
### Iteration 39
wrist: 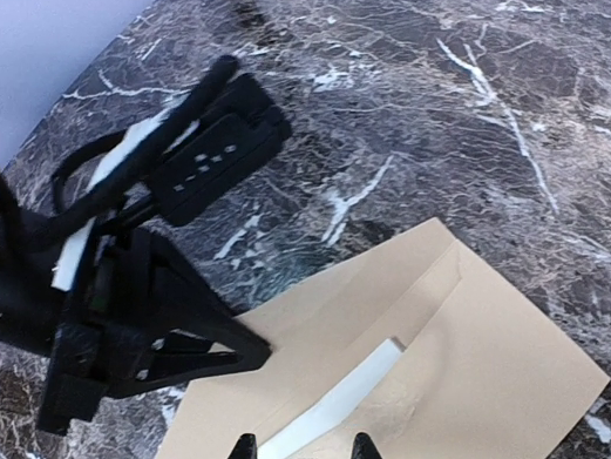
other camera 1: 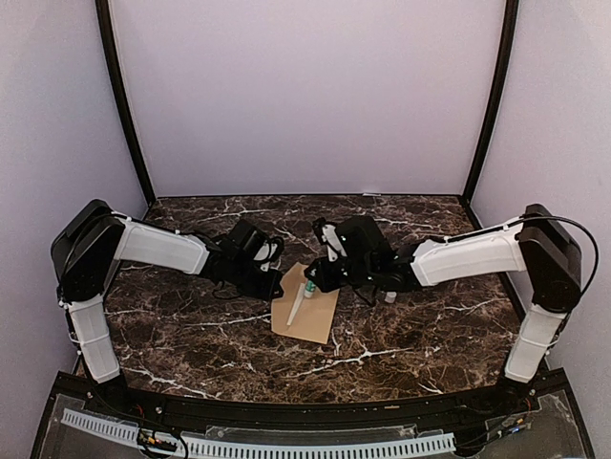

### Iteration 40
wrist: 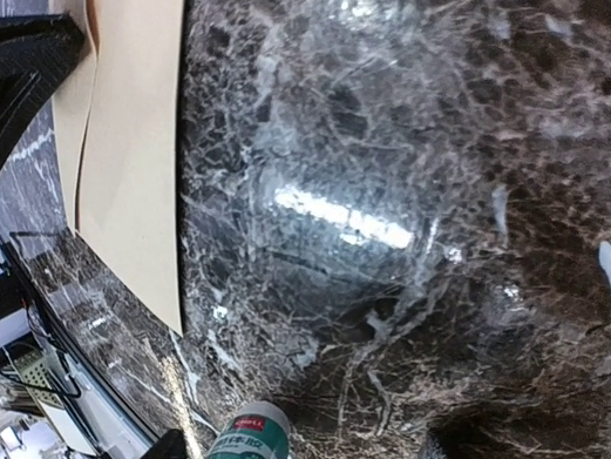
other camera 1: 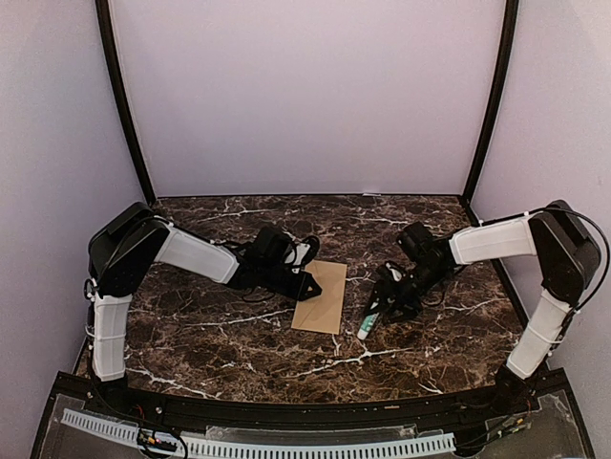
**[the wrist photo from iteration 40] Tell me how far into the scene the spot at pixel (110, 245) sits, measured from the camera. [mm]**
174

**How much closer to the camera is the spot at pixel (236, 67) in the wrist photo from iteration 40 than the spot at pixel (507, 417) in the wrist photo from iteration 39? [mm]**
67

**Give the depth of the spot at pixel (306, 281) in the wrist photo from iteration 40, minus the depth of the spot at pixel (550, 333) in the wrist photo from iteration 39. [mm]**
-66

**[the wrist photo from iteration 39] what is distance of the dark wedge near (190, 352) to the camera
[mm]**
182

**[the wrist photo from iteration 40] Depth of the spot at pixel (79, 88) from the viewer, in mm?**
140

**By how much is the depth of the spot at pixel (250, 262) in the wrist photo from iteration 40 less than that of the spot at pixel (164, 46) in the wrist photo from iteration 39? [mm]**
310

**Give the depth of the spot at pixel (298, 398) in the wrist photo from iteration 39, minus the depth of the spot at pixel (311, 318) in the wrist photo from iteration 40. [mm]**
86

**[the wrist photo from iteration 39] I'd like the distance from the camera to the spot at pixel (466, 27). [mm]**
283

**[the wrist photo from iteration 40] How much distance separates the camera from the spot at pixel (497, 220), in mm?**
64

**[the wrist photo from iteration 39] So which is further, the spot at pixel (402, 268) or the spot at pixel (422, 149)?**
spot at pixel (422, 149)

